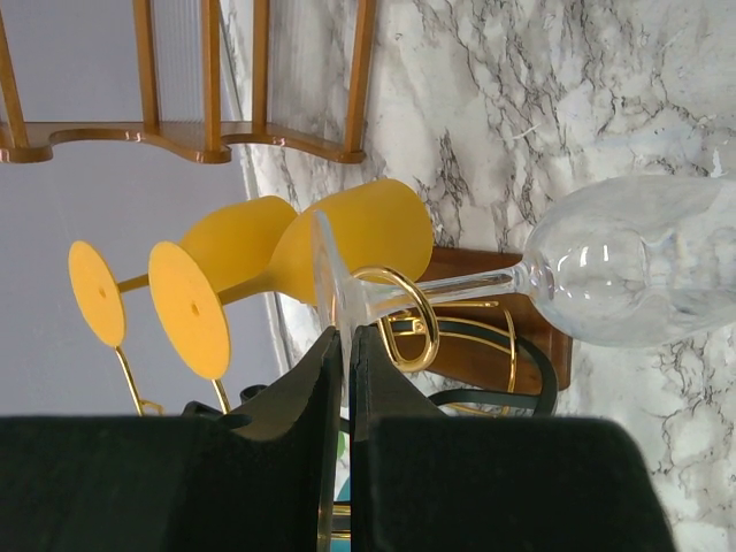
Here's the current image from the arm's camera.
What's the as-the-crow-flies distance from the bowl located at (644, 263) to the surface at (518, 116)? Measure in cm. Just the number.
25.4
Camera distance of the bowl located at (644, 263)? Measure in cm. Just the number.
15.0
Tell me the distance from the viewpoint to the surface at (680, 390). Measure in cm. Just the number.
33.6
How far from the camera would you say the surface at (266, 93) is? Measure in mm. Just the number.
557
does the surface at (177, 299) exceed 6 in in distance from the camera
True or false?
true
